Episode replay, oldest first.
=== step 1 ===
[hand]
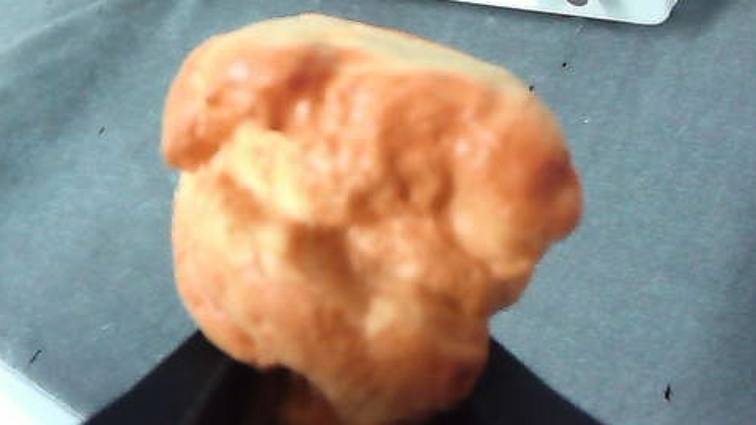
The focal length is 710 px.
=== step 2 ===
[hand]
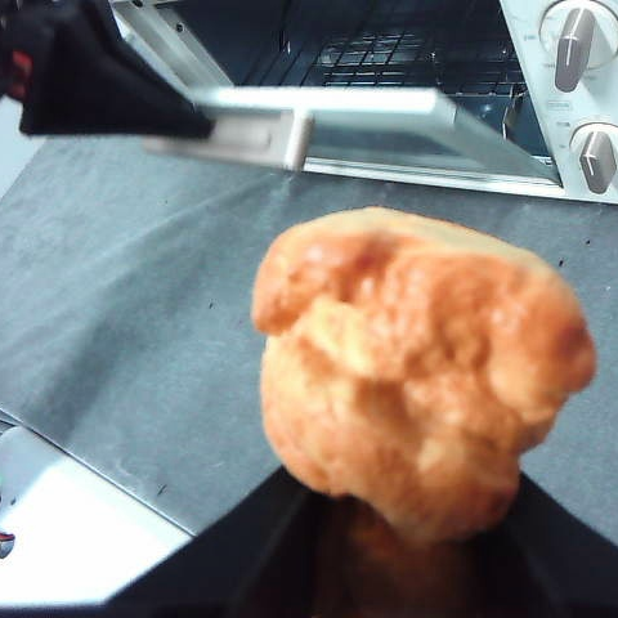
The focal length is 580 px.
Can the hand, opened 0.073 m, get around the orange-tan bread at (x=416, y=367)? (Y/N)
Y

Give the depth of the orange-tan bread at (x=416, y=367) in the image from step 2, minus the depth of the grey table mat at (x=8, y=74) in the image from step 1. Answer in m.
-0.516 m

